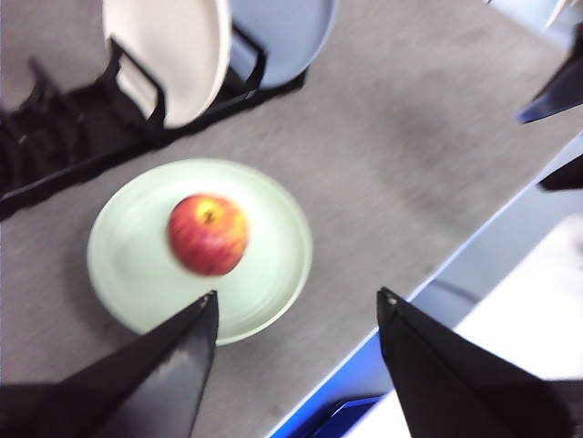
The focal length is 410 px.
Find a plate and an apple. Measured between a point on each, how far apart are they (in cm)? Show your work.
Plate: pixel (127, 273), depth ≈ 38.1 cm
Apple: pixel (208, 234), depth ≈ 34.9 cm
Gap in the image plane ≈ 8.9 cm
Depth gap = 38.1 − 34.9 = 3.2 cm
Distance = √(gap in the image plane² + depth gap²) = √(8.9² + 3.2²) = 9.5 cm
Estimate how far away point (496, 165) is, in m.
0.551
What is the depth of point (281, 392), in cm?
35.3
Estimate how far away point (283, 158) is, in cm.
49.6
